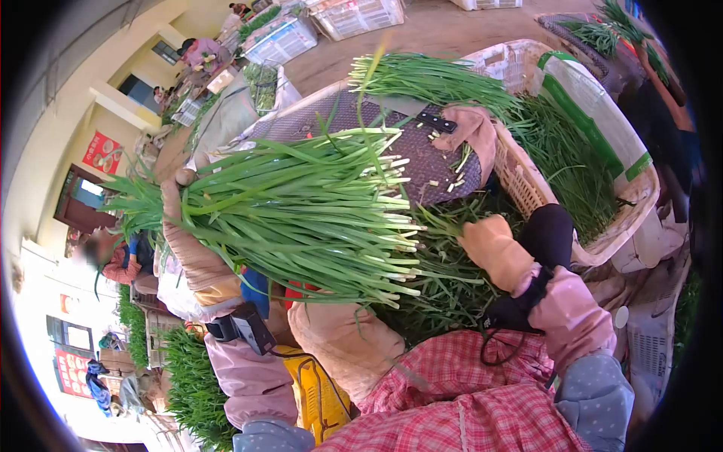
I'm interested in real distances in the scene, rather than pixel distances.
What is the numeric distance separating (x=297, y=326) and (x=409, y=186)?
0.36 m

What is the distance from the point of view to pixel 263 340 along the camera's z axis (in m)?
0.23

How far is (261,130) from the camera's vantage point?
2.489 ft

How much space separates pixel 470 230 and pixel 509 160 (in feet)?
0.98

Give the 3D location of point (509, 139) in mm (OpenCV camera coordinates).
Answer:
(357, -186, 421)

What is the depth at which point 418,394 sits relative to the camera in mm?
280

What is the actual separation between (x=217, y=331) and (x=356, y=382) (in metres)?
0.29

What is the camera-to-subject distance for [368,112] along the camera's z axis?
58.2cm

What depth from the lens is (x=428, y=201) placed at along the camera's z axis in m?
0.45

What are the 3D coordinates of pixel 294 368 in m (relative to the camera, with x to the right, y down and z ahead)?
(-0.151, 0.374, 0.486)

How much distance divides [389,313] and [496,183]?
0.52m

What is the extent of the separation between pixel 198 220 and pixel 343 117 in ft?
1.67

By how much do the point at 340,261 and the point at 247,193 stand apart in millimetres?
130

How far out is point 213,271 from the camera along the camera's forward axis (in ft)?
0.72

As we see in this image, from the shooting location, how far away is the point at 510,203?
0.61 metres

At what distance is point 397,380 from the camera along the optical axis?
355 millimetres

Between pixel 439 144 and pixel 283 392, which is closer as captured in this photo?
pixel 283 392

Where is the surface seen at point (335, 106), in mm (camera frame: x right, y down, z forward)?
(-56, -342, 634)

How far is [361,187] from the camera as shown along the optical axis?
29.7 centimetres

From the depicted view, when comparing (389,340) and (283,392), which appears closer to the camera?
(283,392)
